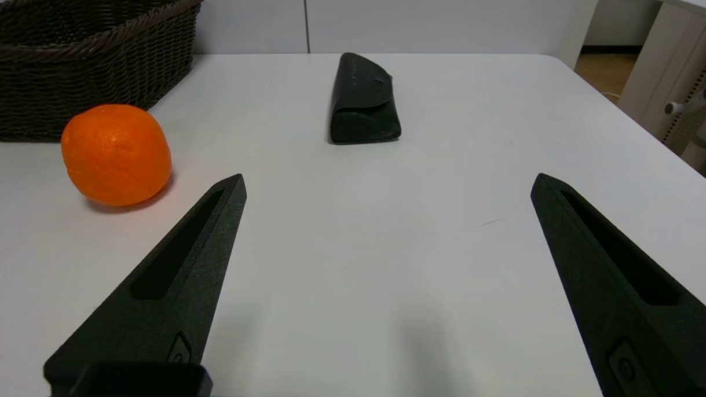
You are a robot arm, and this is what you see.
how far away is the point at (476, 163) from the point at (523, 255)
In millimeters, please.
around 121 millimeters
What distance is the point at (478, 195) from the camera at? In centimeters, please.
around 31.7 centimeters
